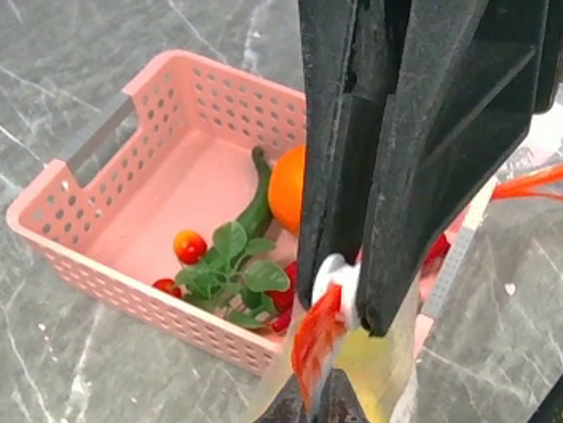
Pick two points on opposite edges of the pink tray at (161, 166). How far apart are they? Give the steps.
Real size ≈ 21.4 cm
Edges: (128, 311), (242, 72)
Apparent size = sqrt((242 - 128)^2 + (311 - 72)^2) = 265 px
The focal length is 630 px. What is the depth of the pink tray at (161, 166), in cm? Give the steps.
Depth = focal length * real size / apparent size = 630 * 21.4 / 265 = 50.9 cm
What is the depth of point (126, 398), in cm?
44.7
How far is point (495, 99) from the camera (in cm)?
15.6
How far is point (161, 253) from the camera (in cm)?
50.9
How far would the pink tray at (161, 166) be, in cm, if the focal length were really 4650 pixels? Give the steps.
Depth = focal length * real size / apparent size = 4650 * 21.4 / 265 = 375.5 cm
